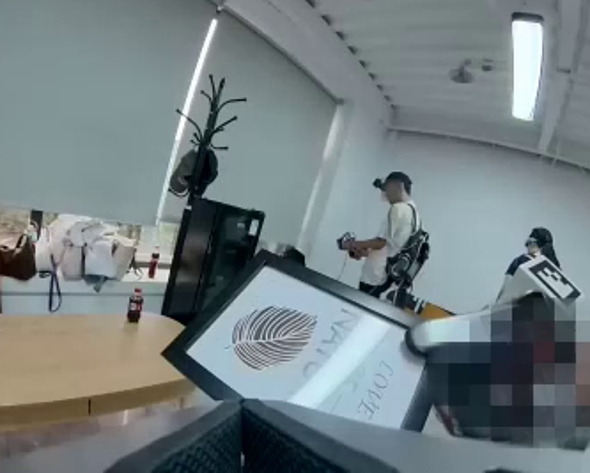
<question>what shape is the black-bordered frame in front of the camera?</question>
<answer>it's a rectangle, tilted at an angle.</answer>
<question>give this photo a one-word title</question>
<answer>office</answer>
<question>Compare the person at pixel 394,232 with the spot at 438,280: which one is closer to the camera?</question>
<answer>person at pixel 394,232</answer>
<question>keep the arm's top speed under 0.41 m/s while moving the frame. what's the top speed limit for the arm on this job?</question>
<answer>the arm's top speed limit is 0.41 m/s.</answer>
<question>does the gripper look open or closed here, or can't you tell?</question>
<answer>i can't tell for sure, since its jaws aren't clearly visible.</answer>
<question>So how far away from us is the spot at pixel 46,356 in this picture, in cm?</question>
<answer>57</answer>
